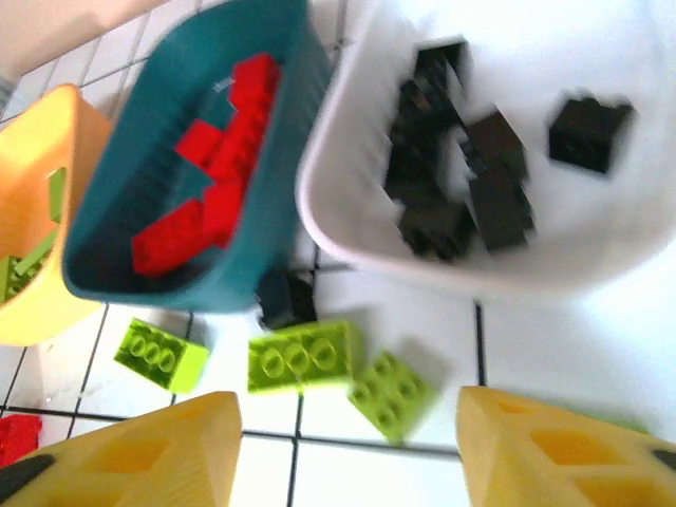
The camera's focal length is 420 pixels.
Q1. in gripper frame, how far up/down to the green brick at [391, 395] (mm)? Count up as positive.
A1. -73

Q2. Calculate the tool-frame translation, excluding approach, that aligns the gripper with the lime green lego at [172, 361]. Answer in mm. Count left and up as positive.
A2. 107, -104

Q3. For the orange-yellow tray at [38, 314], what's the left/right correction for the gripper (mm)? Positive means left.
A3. 232

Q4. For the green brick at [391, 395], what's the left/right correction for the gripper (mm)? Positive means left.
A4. -23

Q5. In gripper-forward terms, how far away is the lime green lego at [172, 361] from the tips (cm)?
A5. 13.9

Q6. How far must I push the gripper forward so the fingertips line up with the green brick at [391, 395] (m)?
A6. 0.079

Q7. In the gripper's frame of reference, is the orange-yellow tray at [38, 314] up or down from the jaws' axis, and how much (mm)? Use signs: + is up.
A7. -108

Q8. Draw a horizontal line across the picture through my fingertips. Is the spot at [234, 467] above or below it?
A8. below

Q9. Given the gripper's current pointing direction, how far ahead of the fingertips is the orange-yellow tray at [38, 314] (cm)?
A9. 19.5

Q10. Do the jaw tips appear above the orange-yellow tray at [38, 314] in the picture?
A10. no

